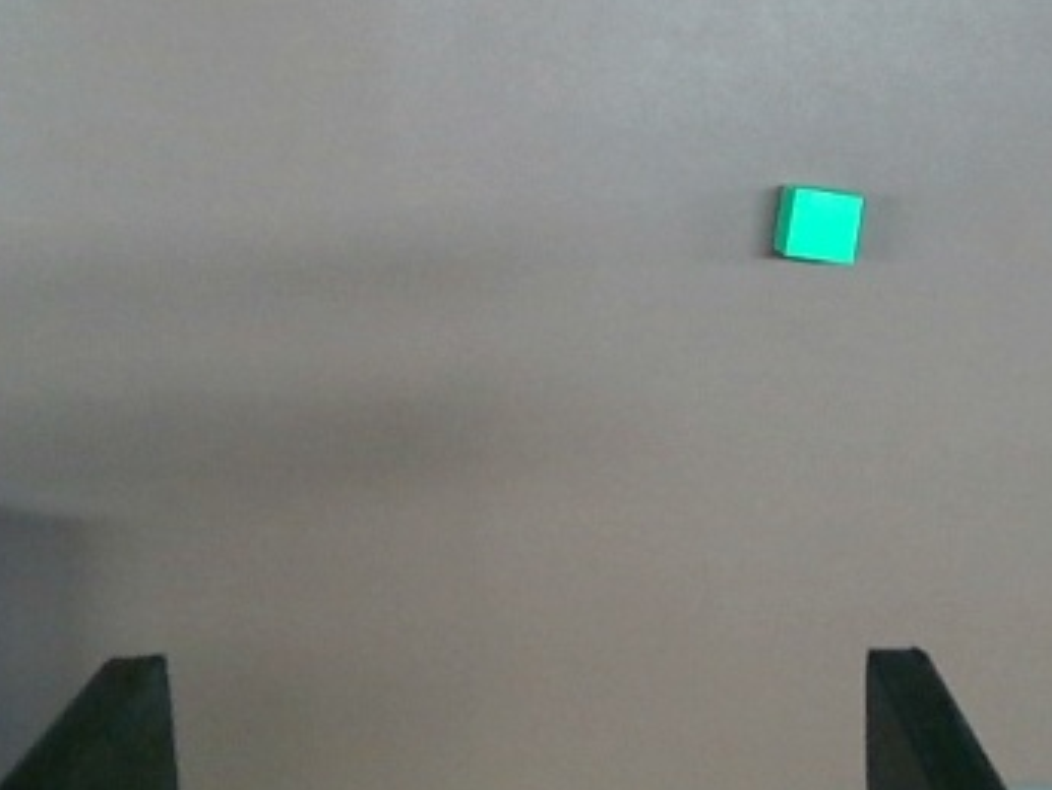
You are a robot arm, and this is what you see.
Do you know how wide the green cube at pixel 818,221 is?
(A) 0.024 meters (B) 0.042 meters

B

